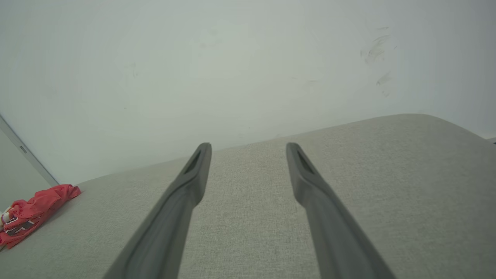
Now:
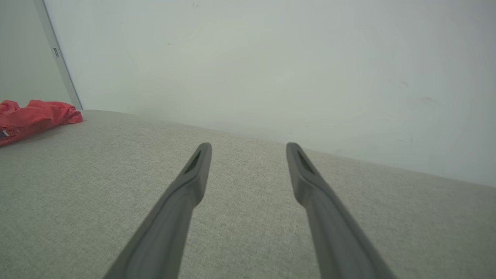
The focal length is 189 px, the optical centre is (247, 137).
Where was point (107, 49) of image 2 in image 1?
[72, 130]
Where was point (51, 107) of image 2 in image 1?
[55, 191]
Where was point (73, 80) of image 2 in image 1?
[46, 167]
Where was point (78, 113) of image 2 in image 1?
[76, 187]
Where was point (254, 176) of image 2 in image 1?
[215, 173]
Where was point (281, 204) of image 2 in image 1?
[231, 179]
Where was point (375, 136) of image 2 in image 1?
[294, 117]
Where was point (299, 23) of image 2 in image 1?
[213, 65]
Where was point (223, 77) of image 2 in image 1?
[176, 117]
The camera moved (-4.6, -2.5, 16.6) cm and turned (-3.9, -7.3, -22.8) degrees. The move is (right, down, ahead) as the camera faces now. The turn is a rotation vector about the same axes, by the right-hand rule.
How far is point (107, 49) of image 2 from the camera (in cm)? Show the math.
Same point in image 1: (72, 130)
Lens distortion: too large to triangulate
Estimated depth ≈ 67.2 cm
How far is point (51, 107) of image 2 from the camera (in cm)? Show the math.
Same point in image 1: (55, 191)
Lens distortion: too large to triangulate
Estimated depth ≈ 38.6 cm
